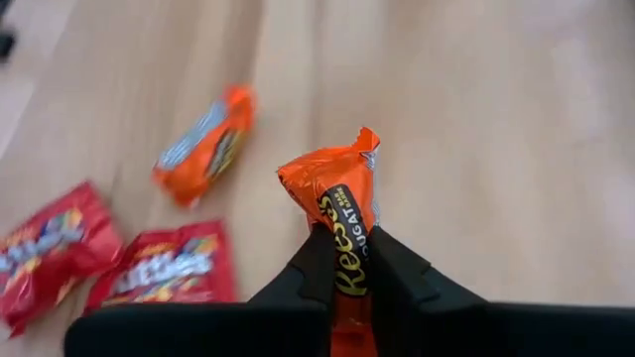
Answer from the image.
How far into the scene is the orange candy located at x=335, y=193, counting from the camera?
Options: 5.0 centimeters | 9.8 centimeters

9.8 centimeters

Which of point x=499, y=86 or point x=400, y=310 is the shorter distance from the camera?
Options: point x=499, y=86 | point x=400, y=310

point x=400, y=310

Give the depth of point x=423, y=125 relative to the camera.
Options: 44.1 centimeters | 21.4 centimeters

21.4 centimeters

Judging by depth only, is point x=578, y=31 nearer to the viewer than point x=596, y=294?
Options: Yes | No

No

